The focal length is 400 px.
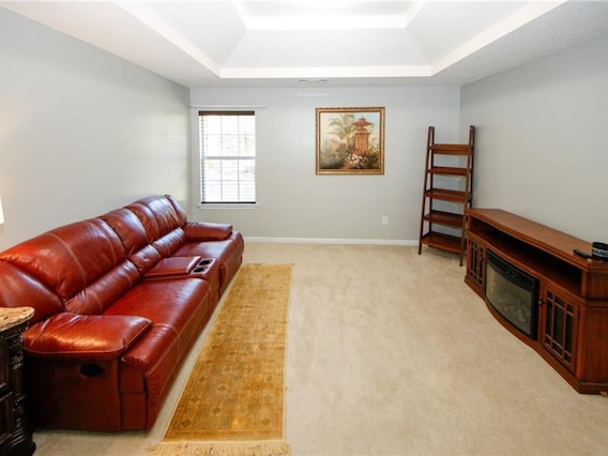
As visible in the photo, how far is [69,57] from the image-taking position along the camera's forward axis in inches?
117

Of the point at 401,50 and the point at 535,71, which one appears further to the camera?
the point at 401,50

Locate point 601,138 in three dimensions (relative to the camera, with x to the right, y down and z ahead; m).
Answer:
(2.17, -0.65, 2.97)

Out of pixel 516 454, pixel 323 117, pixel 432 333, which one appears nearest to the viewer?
pixel 516 454

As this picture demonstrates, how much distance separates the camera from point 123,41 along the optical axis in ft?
10.4

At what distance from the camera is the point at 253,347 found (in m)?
2.92

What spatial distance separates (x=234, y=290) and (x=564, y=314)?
9.11 ft

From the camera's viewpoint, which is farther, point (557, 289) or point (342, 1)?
point (342, 1)

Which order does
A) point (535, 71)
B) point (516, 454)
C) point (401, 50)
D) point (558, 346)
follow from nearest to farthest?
point (516, 454)
point (558, 346)
point (535, 71)
point (401, 50)

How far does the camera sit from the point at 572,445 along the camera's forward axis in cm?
198

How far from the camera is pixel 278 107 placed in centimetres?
586

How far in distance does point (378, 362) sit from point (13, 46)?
310 centimetres

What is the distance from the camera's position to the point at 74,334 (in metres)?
1.96

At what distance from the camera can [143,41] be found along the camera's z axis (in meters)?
3.21

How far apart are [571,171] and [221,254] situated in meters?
3.11

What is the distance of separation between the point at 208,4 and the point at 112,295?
8.18 feet

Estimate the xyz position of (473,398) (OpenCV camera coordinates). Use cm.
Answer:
(98, 99, 234)

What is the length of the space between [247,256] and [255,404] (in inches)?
126

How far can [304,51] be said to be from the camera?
4.65m

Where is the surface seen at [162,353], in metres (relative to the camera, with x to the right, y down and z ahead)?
(-0.75, 0.66, 2.08)

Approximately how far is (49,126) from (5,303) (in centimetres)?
139

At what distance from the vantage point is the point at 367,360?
278 centimetres
